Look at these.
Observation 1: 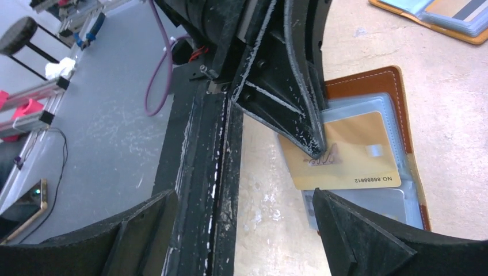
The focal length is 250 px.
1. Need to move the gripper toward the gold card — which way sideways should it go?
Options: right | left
right
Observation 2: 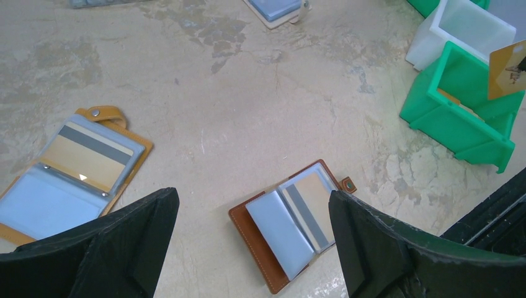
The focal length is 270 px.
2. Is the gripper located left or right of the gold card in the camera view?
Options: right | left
left
